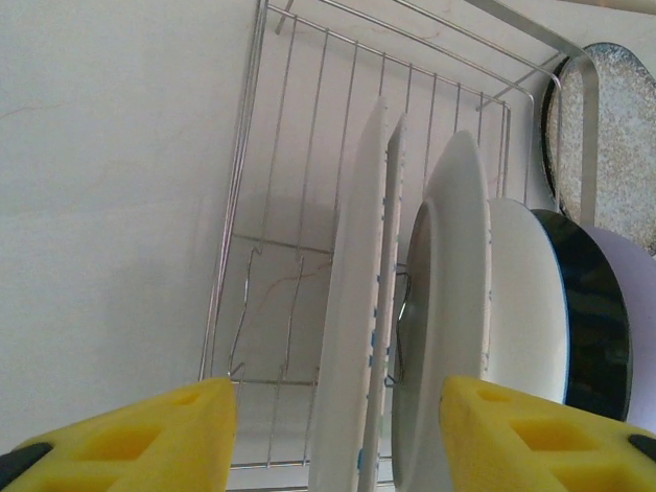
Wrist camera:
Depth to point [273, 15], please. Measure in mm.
approximately 347 mm
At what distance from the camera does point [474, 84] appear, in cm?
approximately 44.1 cm
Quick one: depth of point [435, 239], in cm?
approximately 18.8 cm
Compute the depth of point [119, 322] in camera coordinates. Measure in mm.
approximately 297 mm
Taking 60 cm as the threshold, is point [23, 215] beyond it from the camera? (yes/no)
no
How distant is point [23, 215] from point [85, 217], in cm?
approximately 3.6 cm
